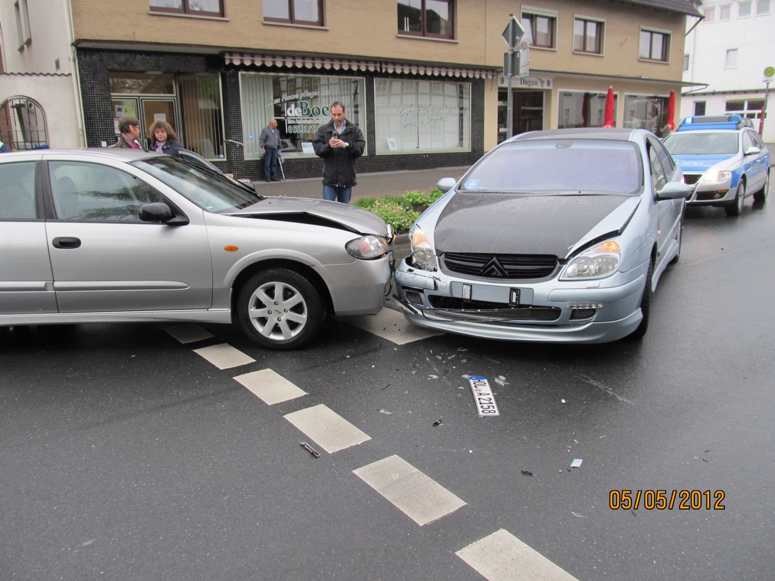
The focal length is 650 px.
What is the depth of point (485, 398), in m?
4.137
